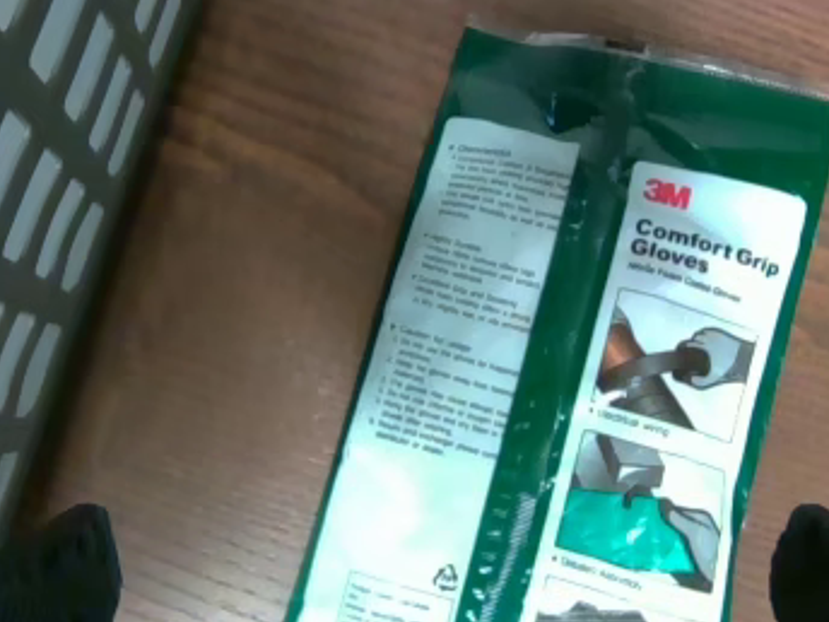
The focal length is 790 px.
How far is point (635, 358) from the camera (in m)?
0.255
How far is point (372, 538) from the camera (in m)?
0.249
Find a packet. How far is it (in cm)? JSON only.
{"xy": [526, 536], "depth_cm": 24.7}
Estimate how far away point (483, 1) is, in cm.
30.6
